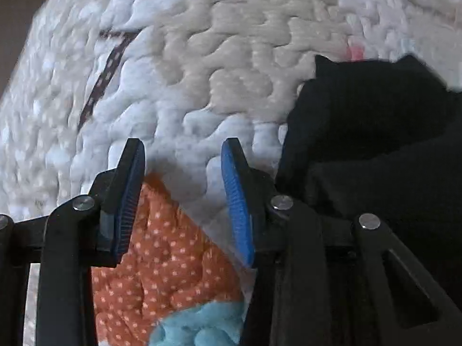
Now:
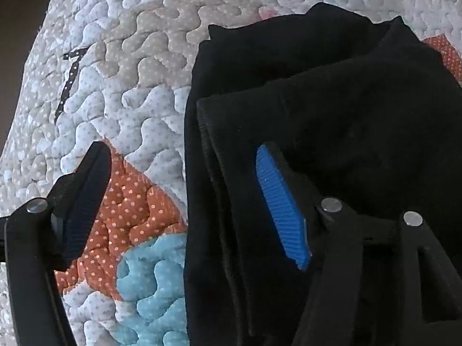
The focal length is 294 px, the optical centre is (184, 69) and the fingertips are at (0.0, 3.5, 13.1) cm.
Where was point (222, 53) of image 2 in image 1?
[339, 103]
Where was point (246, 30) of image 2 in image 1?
[356, 74]
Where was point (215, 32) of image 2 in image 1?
[323, 66]
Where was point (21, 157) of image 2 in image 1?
[19, 159]
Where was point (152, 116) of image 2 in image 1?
[223, 154]
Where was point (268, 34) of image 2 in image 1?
[381, 88]
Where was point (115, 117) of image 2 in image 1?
[172, 146]
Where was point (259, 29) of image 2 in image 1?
[370, 78]
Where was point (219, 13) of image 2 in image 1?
[312, 32]
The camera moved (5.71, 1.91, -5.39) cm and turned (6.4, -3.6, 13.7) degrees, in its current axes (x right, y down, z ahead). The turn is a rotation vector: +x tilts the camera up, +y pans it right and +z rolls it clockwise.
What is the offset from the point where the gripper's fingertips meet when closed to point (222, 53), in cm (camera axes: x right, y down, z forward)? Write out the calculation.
In image 1: (339, 103)
Lens distortion: too large to triangulate
Depth by eye ≈ 16.3 cm
Right of the camera = (x - centre x) × depth / focal length = (222 - 184) × 16.3 / 294 = 2.1 cm
Down from the camera = (y - centre y) × depth / focal length = (53 - 69) × 16.3 / 294 = -0.9 cm
From the fingertips = (right, down, depth) - fingertips = (2.1, -0.9, 16.3) - (0.0, 3.5, 13.1) = (2.1, -4.4, 3.2) cm
Between the fingers? no
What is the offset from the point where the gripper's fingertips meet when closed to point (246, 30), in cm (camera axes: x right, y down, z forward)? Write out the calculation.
In image 1: (356, 74)
Lens distortion: too large to triangulate
Depth by eye ≈ 18.2 cm
Right of the camera = (x - centre x) × depth / focal length = (246 - 184) × 18.2 / 294 = 3.8 cm
Down from the camera = (y - centre y) × depth / focal length = (30 - 69) × 18.2 / 294 = -2.4 cm
From the fingertips = (right, down, depth) - fingertips = (3.8, -2.4, 18.2) - (0.0, 3.5, 13.1) = (3.8, -5.9, 5.1) cm
Between the fingers? no
